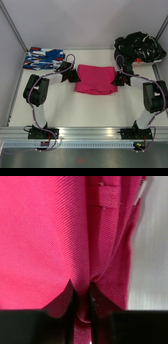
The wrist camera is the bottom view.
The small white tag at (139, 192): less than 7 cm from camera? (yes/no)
No
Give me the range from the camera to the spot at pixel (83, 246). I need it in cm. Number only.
10.7
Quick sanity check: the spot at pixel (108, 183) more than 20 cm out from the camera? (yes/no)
No
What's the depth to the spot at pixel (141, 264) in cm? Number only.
13.0
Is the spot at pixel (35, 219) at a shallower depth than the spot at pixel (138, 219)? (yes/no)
No
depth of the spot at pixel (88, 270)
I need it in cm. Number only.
11.4
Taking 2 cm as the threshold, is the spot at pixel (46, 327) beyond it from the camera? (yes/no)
Yes
